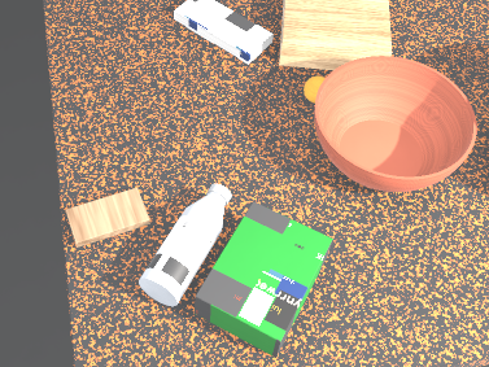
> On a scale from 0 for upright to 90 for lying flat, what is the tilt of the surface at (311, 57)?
0°
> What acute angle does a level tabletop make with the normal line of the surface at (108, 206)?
90°
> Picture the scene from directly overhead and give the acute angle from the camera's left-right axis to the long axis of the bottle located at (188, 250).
64°
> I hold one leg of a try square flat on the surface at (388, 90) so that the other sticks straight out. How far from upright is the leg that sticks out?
60°
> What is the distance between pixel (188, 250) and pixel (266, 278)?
10 centimetres
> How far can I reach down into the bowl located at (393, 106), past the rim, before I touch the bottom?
8 centimetres
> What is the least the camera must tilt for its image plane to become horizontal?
34°
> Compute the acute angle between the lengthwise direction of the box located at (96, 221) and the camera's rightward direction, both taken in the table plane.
23°
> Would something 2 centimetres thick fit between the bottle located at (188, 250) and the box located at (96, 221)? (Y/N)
Y
